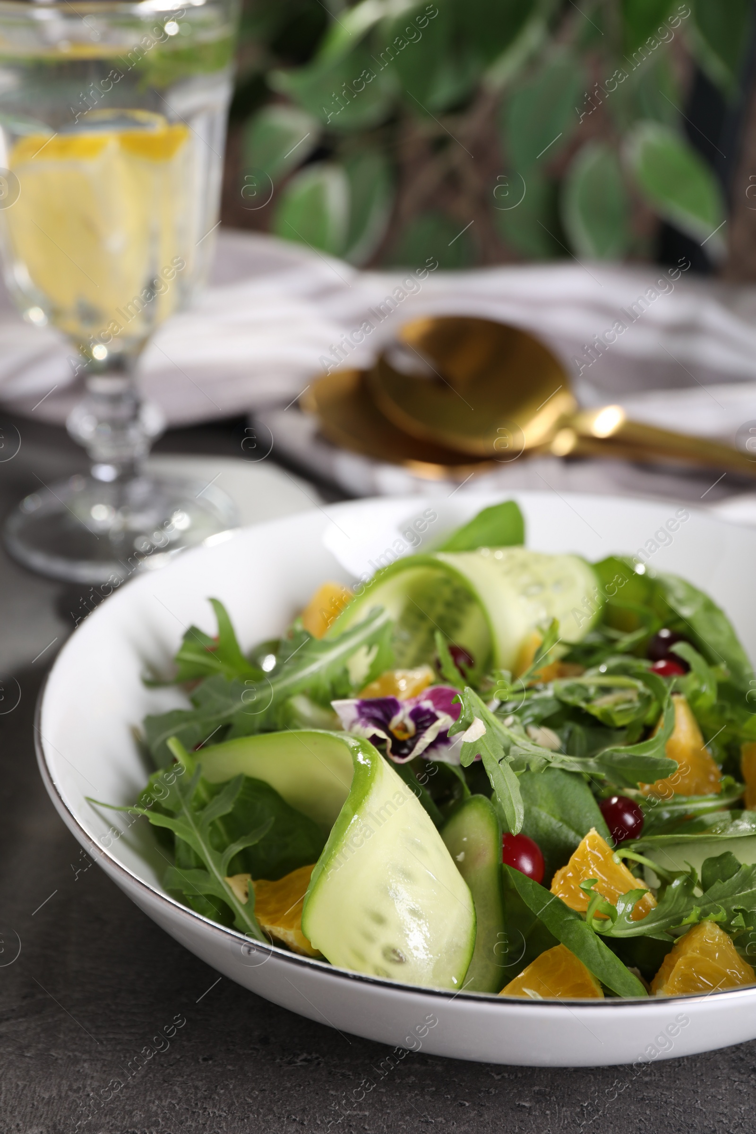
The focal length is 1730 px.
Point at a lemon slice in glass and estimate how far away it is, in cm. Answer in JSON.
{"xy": [101, 222], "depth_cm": 51.3}
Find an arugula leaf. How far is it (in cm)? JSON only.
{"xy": [278, 689], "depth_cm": 39.0}
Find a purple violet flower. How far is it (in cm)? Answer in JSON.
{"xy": [407, 724], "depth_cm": 37.2}
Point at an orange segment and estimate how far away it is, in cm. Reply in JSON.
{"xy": [687, 759], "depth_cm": 39.2}
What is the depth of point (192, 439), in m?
0.65
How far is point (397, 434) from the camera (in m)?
0.62
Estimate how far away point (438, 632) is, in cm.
41.8
